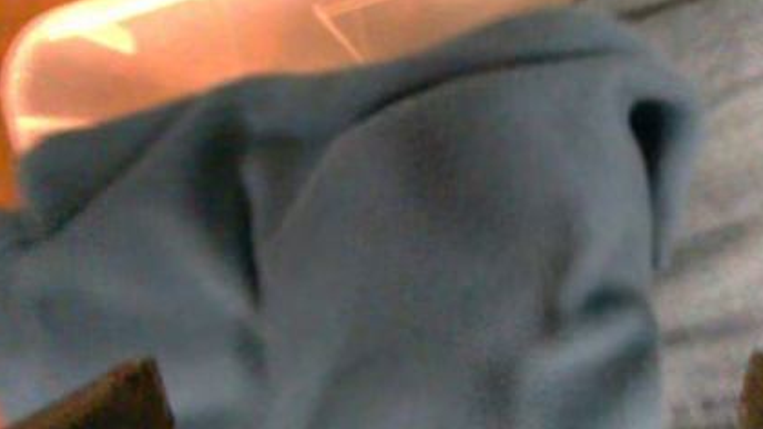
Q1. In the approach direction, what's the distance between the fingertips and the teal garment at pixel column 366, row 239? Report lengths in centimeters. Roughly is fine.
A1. Around 6 cm to go.

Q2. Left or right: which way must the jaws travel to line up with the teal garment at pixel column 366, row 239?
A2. Pretty sure it's left.

